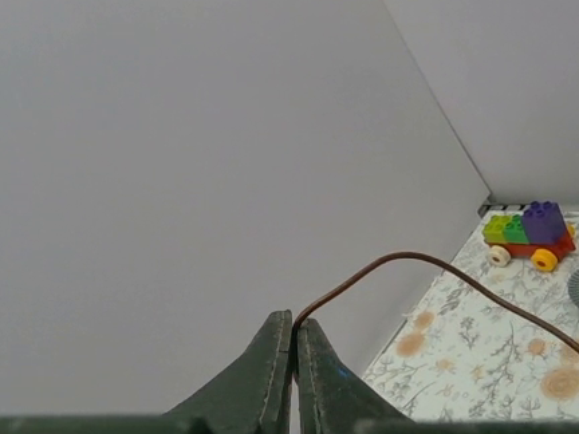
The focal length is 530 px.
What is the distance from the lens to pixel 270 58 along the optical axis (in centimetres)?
60.7

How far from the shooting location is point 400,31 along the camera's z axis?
0.712 meters

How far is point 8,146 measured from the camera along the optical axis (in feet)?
1.535

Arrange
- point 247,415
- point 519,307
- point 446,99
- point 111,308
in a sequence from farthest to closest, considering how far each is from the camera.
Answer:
point 446,99
point 519,307
point 111,308
point 247,415

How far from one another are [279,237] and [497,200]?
39.1 cm

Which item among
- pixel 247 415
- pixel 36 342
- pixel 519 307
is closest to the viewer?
pixel 247 415

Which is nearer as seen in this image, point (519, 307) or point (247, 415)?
point (247, 415)

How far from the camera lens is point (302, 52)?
63.0cm

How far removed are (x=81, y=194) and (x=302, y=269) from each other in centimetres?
26.3

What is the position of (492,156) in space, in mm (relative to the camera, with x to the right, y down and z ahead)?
(292, -87, 757)

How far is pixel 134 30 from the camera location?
1.729 ft

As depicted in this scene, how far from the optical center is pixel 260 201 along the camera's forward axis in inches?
23.69

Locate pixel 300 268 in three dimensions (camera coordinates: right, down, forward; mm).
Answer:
(14, 63, 631)

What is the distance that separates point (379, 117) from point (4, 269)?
1.540 ft

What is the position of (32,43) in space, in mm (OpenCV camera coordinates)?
(-226, -152, 479)

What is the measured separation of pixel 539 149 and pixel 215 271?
0.452 metres

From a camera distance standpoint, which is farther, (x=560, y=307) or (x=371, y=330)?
(x=371, y=330)

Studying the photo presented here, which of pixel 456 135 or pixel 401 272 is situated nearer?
pixel 401 272

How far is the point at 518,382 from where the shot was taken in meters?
0.518

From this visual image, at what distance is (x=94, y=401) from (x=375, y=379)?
0.334m

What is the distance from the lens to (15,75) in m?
0.472

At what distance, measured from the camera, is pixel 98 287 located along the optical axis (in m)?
0.506

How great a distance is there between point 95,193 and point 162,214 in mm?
68
